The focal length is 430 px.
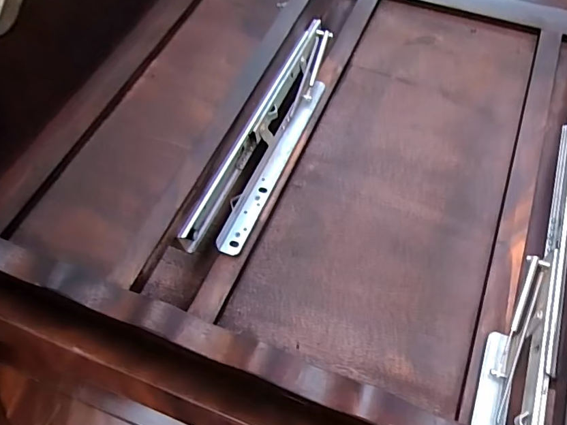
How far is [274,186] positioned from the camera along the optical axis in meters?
0.678

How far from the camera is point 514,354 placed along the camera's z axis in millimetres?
487

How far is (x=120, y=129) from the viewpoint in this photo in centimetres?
77.0

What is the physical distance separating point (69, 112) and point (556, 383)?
81.2cm

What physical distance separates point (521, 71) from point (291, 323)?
626mm

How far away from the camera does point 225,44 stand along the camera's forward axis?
2.860 ft

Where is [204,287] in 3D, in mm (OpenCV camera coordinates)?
(-109, 106, 603)

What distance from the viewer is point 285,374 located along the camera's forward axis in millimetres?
387

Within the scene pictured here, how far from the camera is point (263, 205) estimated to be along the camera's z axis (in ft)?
2.160

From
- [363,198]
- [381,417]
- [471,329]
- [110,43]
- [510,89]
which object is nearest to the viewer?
[381,417]

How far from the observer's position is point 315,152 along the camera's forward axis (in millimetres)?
728

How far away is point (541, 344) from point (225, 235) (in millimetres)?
427

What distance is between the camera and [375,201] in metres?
0.670

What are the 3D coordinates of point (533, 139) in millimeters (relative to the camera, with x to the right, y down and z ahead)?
(417, -122, 682)

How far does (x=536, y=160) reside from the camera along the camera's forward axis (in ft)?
2.186

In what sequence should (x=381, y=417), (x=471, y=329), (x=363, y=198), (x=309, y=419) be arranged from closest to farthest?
1. (x=381, y=417)
2. (x=309, y=419)
3. (x=471, y=329)
4. (x=363, y=198)

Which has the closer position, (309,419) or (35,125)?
(309,419)

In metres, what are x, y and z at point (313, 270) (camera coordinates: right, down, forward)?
(0.046, 0.086, 0.624)

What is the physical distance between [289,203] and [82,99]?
418 mm

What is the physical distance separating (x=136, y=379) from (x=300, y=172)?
16.74 inches

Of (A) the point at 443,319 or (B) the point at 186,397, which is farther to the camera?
(A) the point at 443,319

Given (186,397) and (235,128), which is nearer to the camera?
(186,397)

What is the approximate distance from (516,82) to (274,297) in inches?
23.12
